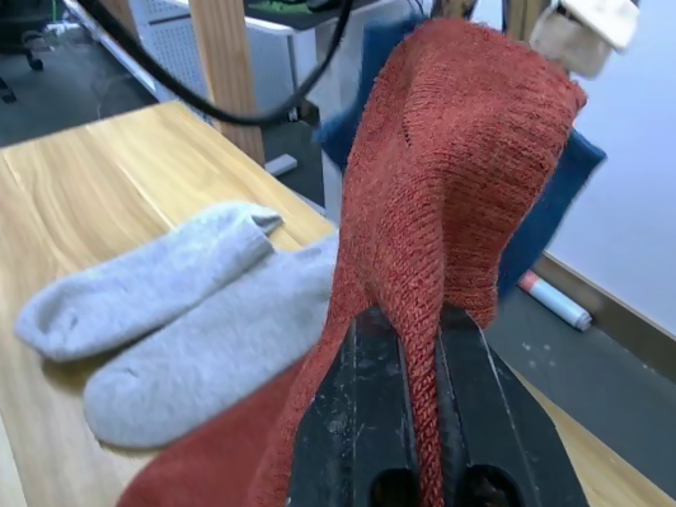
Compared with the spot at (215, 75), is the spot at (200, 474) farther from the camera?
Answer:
no
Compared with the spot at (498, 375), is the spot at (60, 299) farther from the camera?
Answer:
yes
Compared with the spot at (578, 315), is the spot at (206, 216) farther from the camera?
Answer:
no
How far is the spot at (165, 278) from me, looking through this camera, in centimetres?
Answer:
Looks like 35.8 centimeters.
